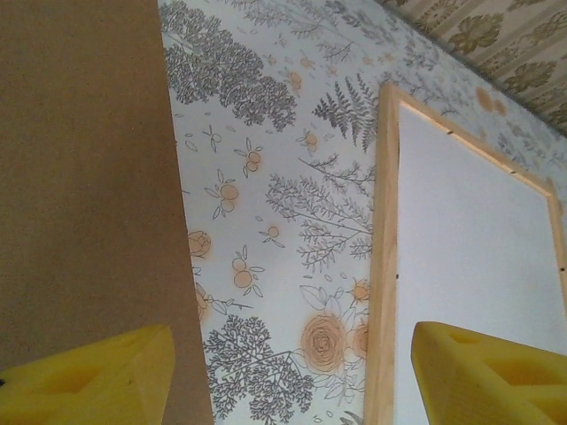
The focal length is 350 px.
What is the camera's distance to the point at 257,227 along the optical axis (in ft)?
0.81

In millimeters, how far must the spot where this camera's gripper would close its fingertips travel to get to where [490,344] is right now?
47

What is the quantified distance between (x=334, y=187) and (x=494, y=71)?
43.3cm

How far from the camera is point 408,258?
320 millimetres

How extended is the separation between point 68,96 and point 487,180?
0.45 metres

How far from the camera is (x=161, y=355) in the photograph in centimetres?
8.6

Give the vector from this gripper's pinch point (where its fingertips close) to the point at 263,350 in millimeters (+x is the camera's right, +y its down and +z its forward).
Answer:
(-17, 55, 131)

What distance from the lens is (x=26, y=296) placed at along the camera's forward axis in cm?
16.9

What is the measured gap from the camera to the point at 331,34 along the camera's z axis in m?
0.35

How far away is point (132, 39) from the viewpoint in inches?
9.30

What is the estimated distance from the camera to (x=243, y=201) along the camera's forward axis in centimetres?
24.8

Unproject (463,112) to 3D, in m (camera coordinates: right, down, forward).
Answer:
(0.233, -0.132, 0.450)

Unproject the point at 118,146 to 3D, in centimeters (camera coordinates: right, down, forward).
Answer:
(-10.4, -4.1, 21.2)

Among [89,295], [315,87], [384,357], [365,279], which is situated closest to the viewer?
[89,295]

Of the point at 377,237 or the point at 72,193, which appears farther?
the point at 377,237

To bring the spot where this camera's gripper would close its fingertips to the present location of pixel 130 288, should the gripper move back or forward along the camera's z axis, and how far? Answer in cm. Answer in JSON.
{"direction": "forward", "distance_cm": 10.1}

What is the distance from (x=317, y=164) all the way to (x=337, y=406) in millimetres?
186

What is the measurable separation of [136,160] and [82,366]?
16.6cm

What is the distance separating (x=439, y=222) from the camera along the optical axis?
0.36 meters

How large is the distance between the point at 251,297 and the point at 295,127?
0.15 m

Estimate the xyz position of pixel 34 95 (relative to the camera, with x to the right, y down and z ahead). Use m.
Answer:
(-0.145, -0.068, 0.196)

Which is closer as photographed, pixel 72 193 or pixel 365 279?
pixel 72 193

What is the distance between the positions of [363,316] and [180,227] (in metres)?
0.16

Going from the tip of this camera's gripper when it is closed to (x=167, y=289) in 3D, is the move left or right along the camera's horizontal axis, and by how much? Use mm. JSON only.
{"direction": "left", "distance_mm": 72}

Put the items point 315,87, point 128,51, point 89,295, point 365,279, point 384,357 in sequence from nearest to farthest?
1. point 89,295
2. point 128,51
3. point 384,357
4. point 365,279
5. point 315,87

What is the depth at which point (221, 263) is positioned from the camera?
227mm

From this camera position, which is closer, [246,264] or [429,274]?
[246,264]
